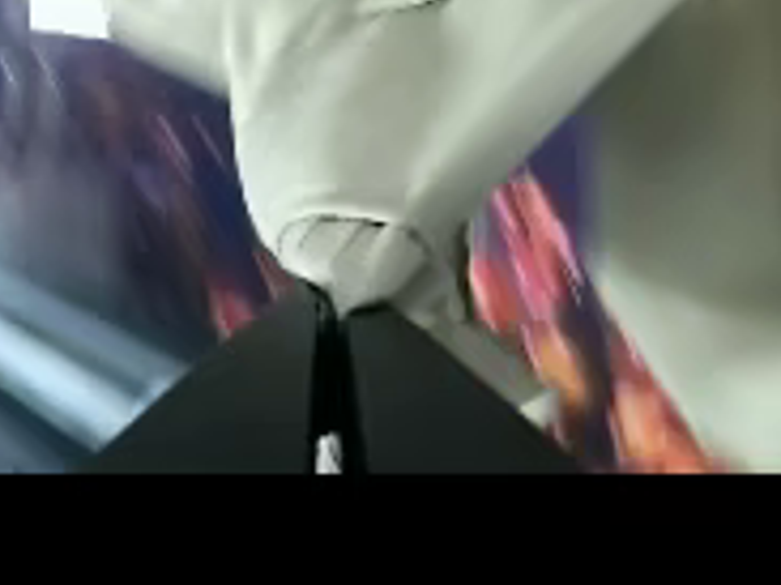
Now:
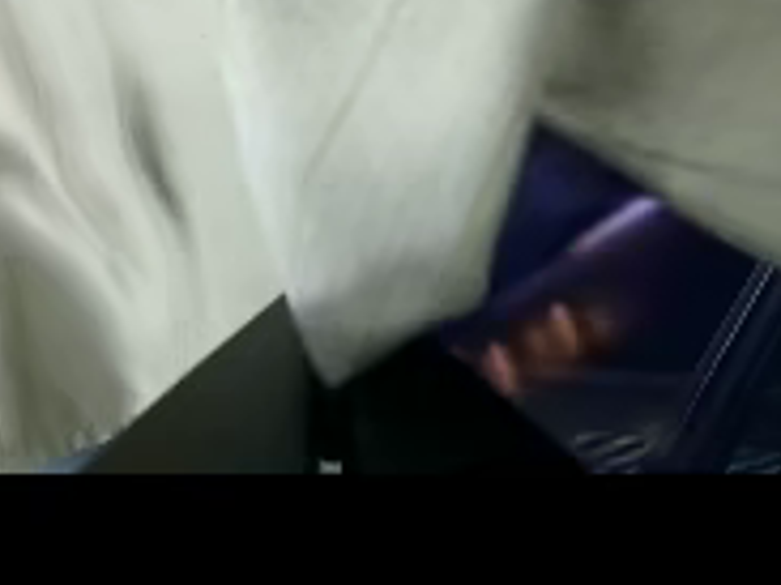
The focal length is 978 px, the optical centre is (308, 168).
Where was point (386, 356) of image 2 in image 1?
on the gripper
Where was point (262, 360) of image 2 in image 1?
on the gripper
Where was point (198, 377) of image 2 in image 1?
on the gripper
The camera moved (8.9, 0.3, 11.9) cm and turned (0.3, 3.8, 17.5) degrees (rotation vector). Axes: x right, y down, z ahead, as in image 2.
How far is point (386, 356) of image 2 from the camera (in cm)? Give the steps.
Match in image 1: it moves with the camera, so can't triangulate
Estimated depth: about 12.8 cm
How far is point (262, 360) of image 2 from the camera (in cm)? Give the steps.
Match in image 1: it moves with the camera, so can't triangulate
Estimated depth: about 12.5 cm
